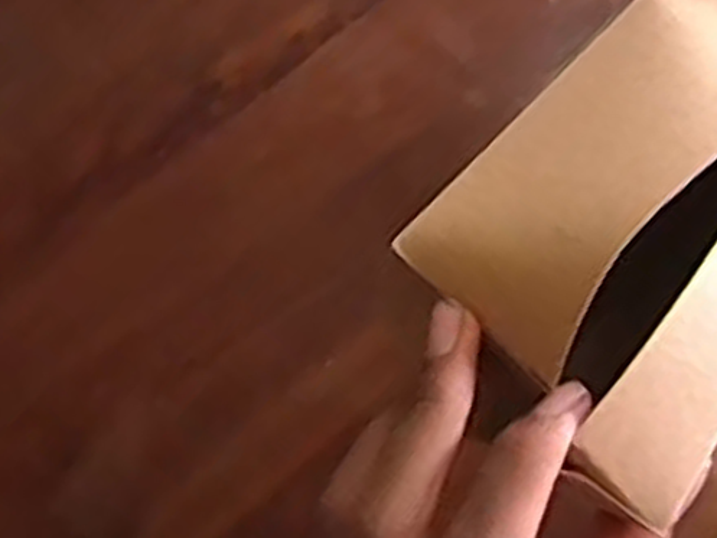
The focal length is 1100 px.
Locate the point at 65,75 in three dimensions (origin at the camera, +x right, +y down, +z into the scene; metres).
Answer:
(-0.125, -0.083, 0.475)

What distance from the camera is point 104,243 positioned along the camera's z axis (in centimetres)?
45.7

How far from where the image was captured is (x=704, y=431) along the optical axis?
24.7 centimetres

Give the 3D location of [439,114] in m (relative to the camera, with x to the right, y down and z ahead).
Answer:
(0.034, -0.065, 0.460)

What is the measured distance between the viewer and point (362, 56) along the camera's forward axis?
1.532ft

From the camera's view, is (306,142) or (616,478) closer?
(616,478)

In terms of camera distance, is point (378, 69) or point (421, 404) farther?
point (378, 69)

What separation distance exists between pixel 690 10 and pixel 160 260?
0.25 metres

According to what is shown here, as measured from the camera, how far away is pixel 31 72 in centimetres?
47.6

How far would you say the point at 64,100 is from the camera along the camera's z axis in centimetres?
47.2

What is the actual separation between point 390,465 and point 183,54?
27.7 centimetres

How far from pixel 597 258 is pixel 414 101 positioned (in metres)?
0.23

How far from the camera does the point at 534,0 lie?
1.551 feet

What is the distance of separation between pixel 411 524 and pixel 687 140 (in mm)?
105

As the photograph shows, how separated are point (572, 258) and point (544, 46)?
0.797 feet

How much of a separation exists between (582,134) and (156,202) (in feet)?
0.81

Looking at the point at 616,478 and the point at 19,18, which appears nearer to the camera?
the point at 616,478

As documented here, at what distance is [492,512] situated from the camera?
0.758 ft

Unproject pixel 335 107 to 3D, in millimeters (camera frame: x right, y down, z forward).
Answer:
(-10, -68, 465)

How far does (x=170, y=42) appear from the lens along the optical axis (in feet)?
1.55

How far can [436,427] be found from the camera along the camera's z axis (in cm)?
24.6
